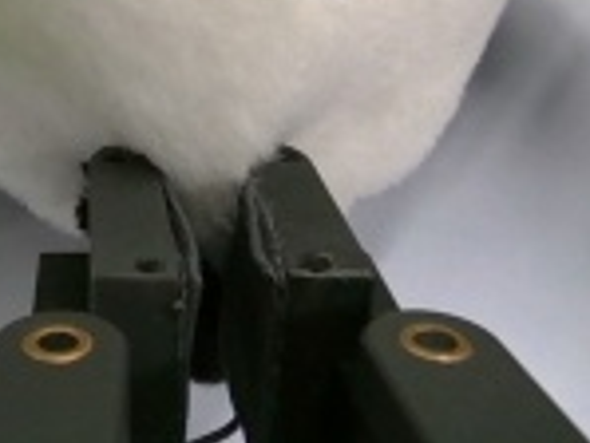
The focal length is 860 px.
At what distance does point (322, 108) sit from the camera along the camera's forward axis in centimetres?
10.6

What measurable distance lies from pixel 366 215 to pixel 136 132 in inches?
4.10

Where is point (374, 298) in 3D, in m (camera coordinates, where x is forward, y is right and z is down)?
(0.080, 0.006, 0.007)

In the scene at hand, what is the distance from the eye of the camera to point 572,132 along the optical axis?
0.814 ft

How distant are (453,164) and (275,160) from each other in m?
0.125

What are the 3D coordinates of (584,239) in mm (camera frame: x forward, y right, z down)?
(228, 68, 4)

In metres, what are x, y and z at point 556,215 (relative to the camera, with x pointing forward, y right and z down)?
(0.227, 0.062, -0.002)

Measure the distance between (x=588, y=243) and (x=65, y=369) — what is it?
0.186m

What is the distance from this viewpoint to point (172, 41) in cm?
9.2

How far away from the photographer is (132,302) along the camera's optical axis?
0.075 m

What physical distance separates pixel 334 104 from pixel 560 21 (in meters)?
0.186

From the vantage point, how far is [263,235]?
86 mm

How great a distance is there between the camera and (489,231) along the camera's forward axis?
0.212m

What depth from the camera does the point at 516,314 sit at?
203 millimetres

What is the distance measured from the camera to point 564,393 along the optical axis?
0.653ft

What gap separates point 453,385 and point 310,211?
26 millimetres

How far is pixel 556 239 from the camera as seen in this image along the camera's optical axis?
0.731ft
